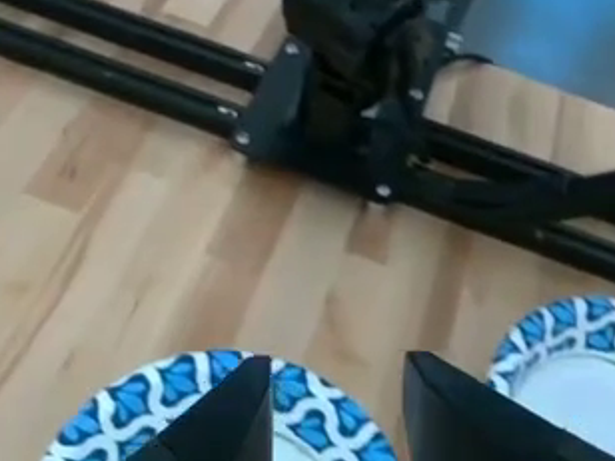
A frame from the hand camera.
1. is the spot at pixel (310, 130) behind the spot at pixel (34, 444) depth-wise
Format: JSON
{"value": true}
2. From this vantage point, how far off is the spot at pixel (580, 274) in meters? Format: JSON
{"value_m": 0.482}
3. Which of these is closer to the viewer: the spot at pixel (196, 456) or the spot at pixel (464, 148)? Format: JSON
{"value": "spot at pixel (196, 456)"}
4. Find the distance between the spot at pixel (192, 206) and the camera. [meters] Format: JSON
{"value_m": 0.453}
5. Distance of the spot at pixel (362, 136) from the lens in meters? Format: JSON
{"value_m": 0.474}
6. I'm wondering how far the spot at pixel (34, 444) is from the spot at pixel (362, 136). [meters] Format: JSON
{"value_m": 0.296}
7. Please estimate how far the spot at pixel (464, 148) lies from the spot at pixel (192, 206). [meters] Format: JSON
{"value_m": 0.211}
